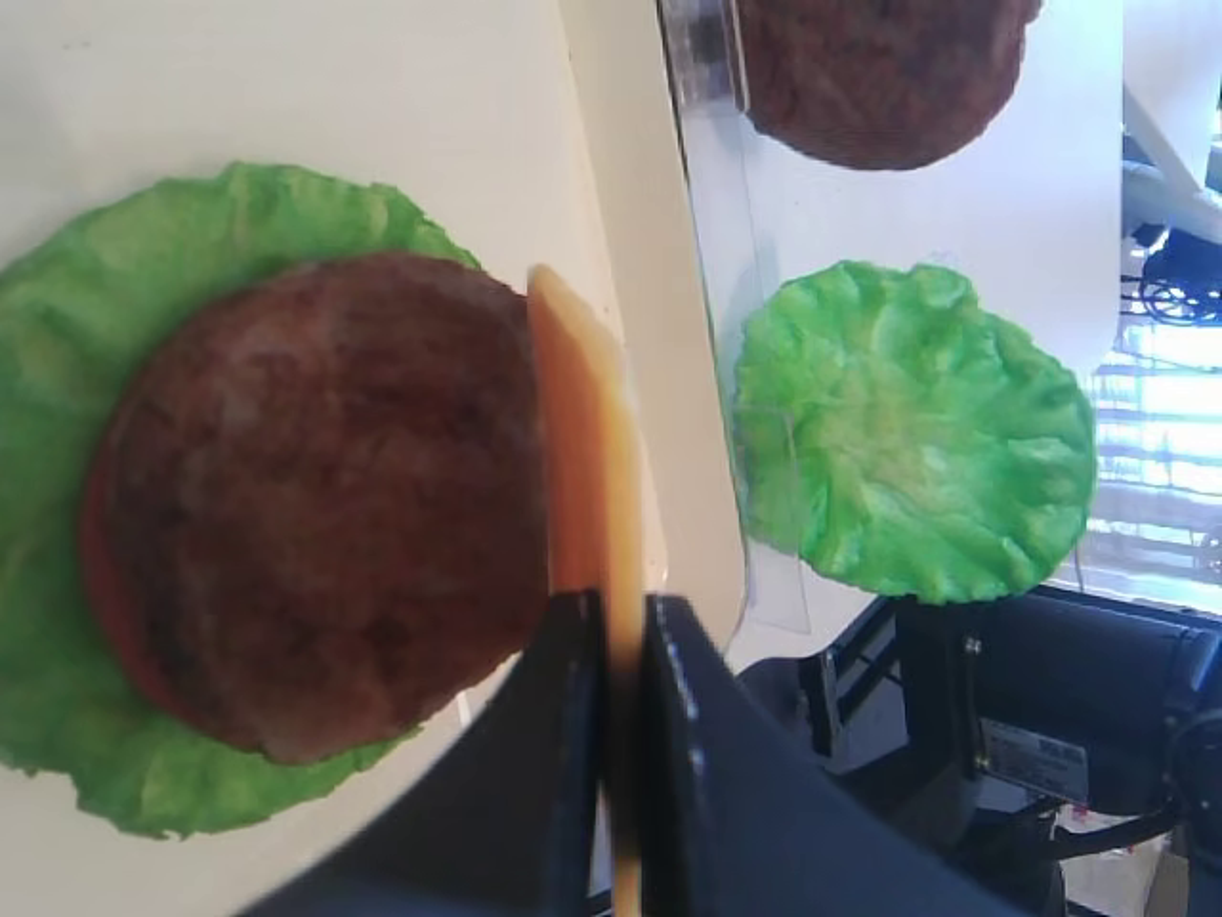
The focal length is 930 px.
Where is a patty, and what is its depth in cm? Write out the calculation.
Pixel: (316, 520)
Endpoints: (290, 274), (337, 751)
Size in pixels = √((337 - 290)² + (751 - 274)²) = 479 px
Physical size ≈ 8.3 cm
Depth = focal length · physical size / size in pixels = 930 · 8.3 / 479 = 16.1 cm
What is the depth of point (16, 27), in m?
0.15
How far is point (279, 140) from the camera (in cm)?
18.9
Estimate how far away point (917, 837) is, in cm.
47.4
